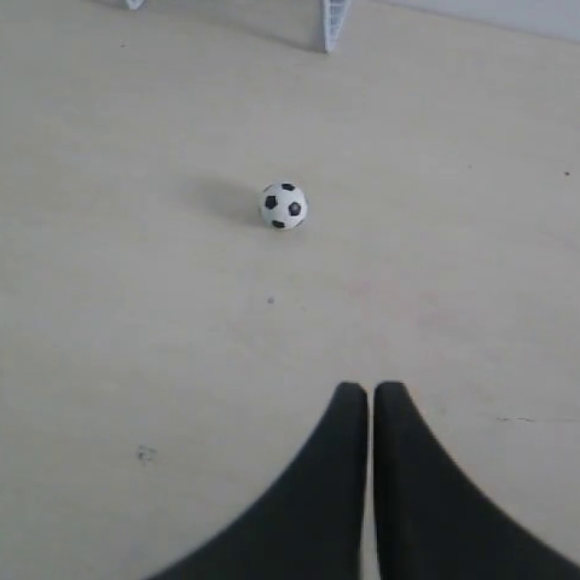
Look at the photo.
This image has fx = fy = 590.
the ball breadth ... 1.3 inches
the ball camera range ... 17.0 inches
